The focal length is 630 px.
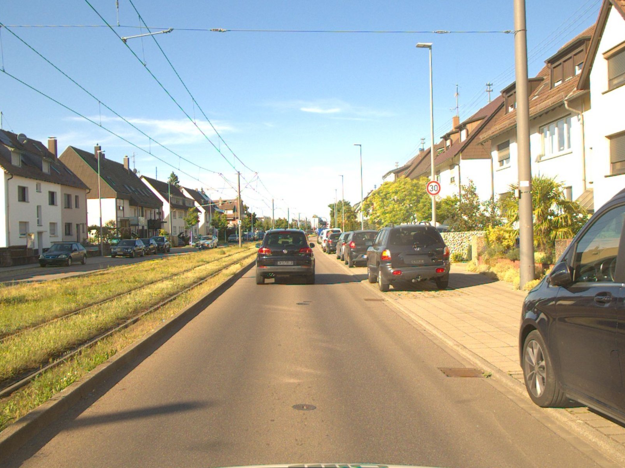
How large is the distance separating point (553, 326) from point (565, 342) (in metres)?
0.33

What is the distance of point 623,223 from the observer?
464 centimetres

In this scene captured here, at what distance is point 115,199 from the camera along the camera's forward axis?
7896 cm

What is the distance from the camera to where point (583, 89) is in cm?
2329

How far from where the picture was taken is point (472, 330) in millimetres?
10052

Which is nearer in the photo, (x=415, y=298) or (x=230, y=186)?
(x=415, y=298)

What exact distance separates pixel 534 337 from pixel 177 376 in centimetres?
372

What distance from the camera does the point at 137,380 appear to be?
674cm

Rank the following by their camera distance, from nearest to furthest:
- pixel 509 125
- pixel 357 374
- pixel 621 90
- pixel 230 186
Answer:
pixel 357 374 < pixel 621 90 < pixel 509 125 < pixel 230 186

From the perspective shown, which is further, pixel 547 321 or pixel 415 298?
pixel 415 298

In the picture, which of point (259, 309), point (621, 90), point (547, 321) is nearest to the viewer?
point (547, 321)

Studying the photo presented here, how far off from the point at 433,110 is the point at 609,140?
6871 millimetres

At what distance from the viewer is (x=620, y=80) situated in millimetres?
21264

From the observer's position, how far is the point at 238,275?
22.6m

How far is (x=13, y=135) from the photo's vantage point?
61577mm

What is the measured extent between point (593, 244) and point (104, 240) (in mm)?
62658

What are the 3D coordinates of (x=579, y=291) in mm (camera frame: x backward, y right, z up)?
(-5064, 2132, -443)

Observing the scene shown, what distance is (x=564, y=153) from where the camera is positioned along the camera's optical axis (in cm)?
2797

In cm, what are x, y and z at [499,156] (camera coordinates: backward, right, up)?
(-3665, 1083, 426)

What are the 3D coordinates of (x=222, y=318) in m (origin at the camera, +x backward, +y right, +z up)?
(-11.77, -1.68, -1.50)

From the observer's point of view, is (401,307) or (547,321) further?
(401,307)

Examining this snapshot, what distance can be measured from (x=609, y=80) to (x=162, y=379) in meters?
20.4

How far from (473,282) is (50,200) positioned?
5191 cm
